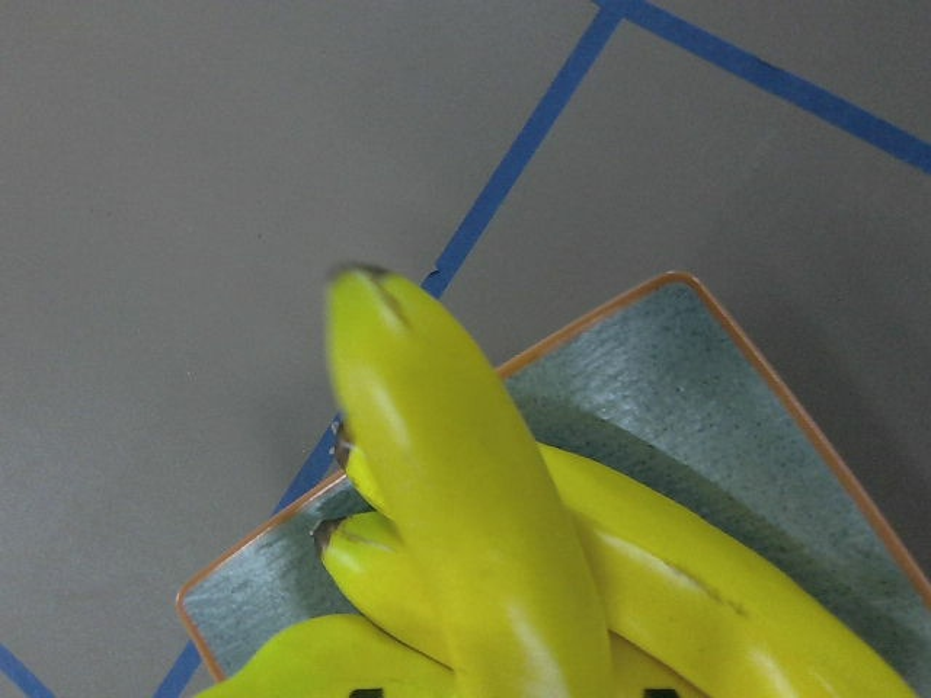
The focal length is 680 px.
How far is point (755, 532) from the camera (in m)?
0.209
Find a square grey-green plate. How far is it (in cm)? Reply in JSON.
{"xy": [650, 386], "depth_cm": 21.3}
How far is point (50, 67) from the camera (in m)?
0.341
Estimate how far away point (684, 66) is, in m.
0.273
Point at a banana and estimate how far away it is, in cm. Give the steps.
Pixel: (480, 515)
Edges: (393, 517), (540, 456)
Size in the image = √((540 − 393)² + (517 − 456)²) = 159 px
Actual size ≈ 4.4 cm
Distance = focal length × actual size / size in the image = 680 × 4.4 / 159 = 18.8 cm
